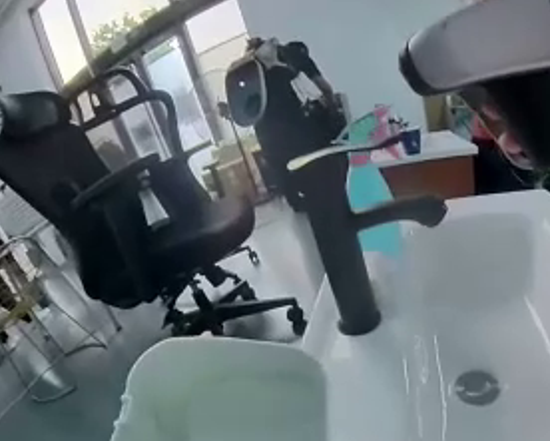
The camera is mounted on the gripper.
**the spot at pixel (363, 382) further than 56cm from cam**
no

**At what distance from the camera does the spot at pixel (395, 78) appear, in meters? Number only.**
3.201

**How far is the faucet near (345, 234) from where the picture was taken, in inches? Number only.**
10.3

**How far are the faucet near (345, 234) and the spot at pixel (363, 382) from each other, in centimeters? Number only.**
13.3

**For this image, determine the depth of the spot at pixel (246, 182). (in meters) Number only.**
3.745

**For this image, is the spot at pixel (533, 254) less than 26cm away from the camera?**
no

